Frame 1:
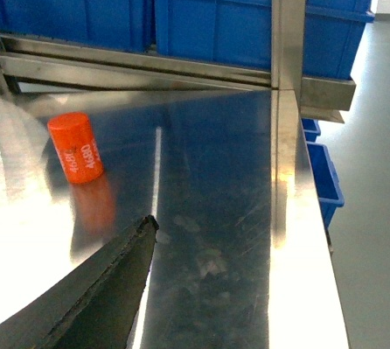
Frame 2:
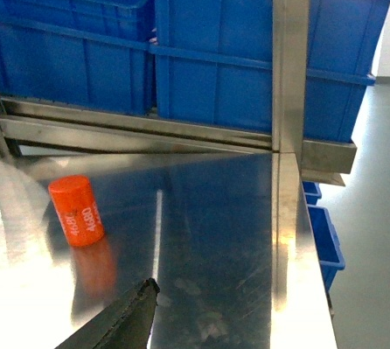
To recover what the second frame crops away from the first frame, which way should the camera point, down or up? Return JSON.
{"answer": "down"}
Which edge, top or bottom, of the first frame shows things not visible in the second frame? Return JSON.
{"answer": "bottom"}
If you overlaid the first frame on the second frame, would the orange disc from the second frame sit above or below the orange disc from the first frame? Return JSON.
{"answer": "below"}
